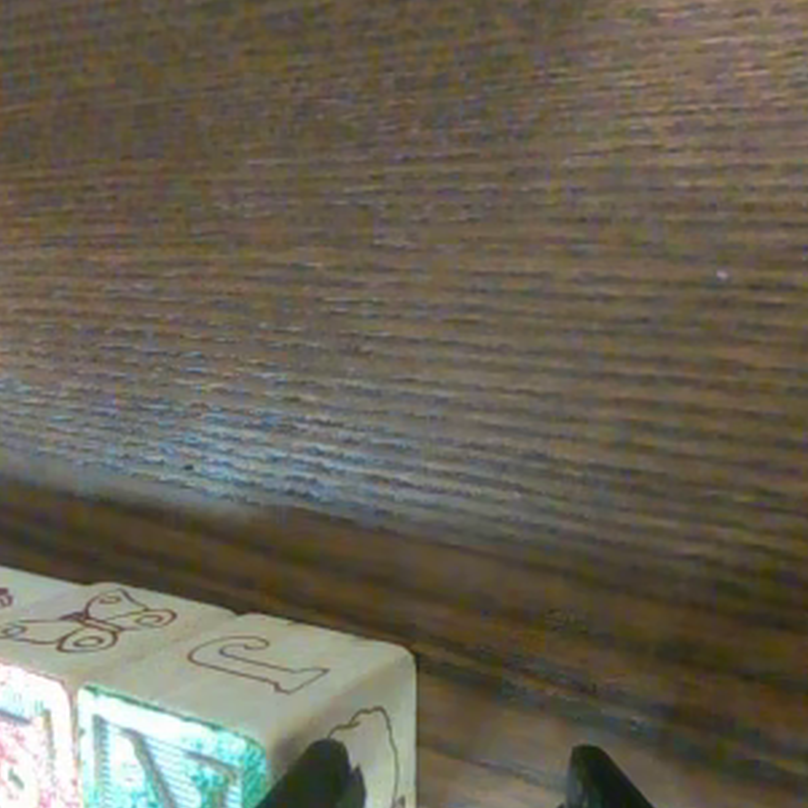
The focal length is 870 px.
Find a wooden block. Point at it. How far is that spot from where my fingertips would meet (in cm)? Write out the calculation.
Where the fingertips would meet: pixel (449, 786), depth ≈ 9.5 cm
Wooden block: pixel (199, 720), depth ≈ 9.4 cm
Forward = object depth - fingertip depth = 9.4 - 9.5 = -0.1 cm
Right of the fingertips ≈ -2.7 cm
Down from the fingertips ≈ -0.7 cm
Total distance = √(forward² + right² + down²) = √((-0.1)² + (-2.7)² + (-0.7)²) = 2.8 cm
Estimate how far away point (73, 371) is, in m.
0.14
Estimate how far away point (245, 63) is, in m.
0.12
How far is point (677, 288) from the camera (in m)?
0.10
